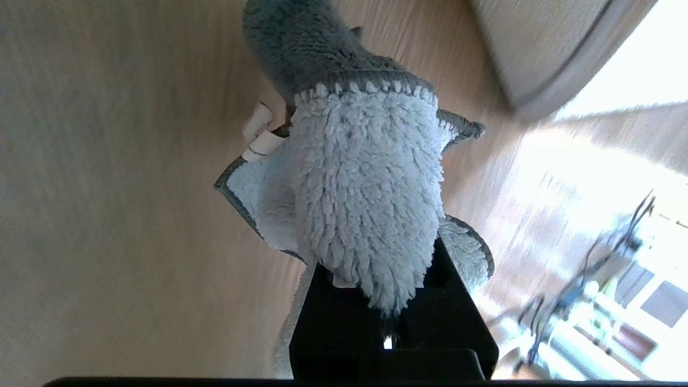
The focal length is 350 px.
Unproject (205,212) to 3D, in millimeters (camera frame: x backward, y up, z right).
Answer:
(-242, -10, -97)

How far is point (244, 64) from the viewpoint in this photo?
20.9 centimetres

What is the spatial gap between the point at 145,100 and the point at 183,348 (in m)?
0.22

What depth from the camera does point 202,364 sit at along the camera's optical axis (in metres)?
0.33

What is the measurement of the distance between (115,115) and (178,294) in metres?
0.14

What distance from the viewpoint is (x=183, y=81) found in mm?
196

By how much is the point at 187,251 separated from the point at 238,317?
10.4 cm

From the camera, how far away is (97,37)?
0.17 metres

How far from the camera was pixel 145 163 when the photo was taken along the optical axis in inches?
7.94

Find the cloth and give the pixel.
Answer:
[365,199]

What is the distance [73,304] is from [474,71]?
1.232 ft

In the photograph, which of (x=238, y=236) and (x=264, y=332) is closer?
(x=238, y=236)

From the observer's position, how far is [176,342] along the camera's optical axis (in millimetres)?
292

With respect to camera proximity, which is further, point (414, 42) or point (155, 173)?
point (414, 42)

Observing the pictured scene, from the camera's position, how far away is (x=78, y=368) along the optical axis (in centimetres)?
24.5

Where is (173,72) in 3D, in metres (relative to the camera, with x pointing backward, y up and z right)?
(-0.192, 0.069, -0.095)

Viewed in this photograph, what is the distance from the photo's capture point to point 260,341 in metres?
0.37

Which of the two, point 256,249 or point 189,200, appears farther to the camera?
point 256,249
